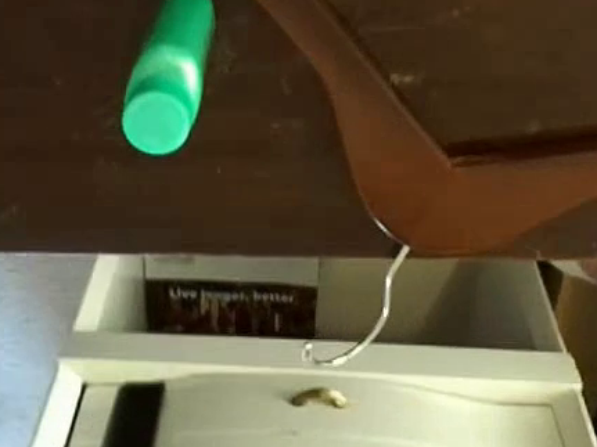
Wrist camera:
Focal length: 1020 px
Which object lies further away from the lens, the spot at 543,309 or the spot at 316,241?
spot at 543,309
Which object lies further away from the lens, the spot at 338,230 or the spot at 252,400?
spot at 252,400
Which object lies further away from the lens, the spot at 463,17 or the spot at 475,439?
spot at 475,439
Tell me the distance from the viewpoint to the spot at 20,420. (in inches) Just the number.
61.3
What's the straight distance from the spot at 316,241 over to the spot at 543,309, in inches? Just the number.
22.7
